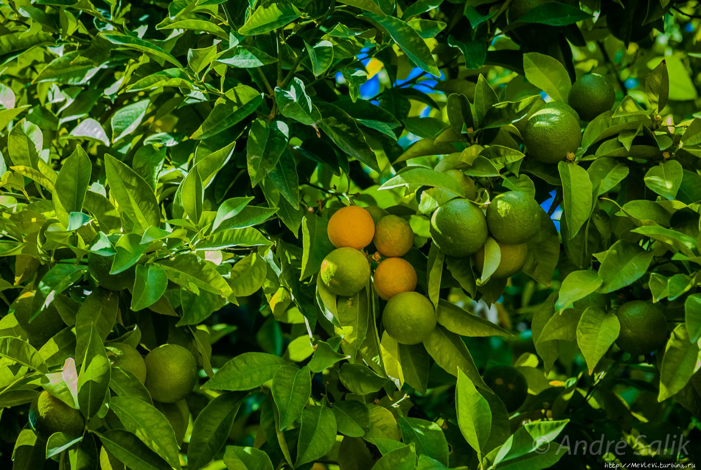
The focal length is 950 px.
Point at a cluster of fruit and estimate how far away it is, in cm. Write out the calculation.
Pixel: (149, 371)
Opposite edges: (29, 419), (196, 369)
Size in the image = sqrt((196 - 29)**2 + (419 - 369)**2) = 174 px
Physical size ~ 21.8 cm
Distance from the camera = focal length * physical size / size in the image = 950 * 21.8 / 174 = 119.0 cm
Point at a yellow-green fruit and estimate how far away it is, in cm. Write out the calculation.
Pixel: (170, 373)
Opposite edges: (167, 402), (173, 344)
Size in the image = sqrt((173 - 167)**2 + (402 - 344)**2) = 58 px
Physical size ~ 7.4 cm
Distance from the camera = focal length * physical size / size in the image = 950 * 7.4 / 58 = 121.2 cm
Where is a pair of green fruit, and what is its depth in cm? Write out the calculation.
Pixel: (497, 221)
Opposite edges: (430, 230), (539, 227)
Size in the image = sqrt((539 - 430)**2 + (230 - 227)**2) = 109 px
Physical size ~ 13.0 cm
Distance from the camera = focal length * physical size / size in the image = 950 * 13.0 / 109 = 113.3 cm
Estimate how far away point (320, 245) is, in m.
1.255
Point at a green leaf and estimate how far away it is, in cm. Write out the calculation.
Pixel: (93, 376)
Opposite edges: (90, 417), (94, 324)
Size in the image = sqrt((94 - 90)**2 + (417 - 324)**2) = 93 px
Physical size ~ 10.2 cm
Distance from the camera = focal length * physical size / size in the image = 950 * 10.2 / 93 = 104.2 cm
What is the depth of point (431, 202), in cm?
116.9
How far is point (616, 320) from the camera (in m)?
1.102
